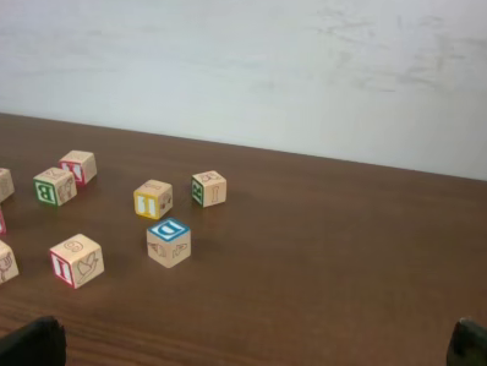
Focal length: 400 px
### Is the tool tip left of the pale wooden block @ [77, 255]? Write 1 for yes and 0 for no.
0

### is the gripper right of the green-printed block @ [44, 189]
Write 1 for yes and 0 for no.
1

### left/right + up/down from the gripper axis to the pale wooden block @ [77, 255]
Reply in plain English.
To center the pale wooden block @ [77, 255] on the tool axis, the gripper moves 15.0 cm left and 11.4 cm down.

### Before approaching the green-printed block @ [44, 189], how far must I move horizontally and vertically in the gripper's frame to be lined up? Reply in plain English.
Move the gripper 23.5 cm left and 10.6 cm down.

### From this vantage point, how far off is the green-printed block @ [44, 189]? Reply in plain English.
Depth: 43.8 cm.

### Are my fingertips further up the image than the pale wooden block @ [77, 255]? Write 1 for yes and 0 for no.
0.

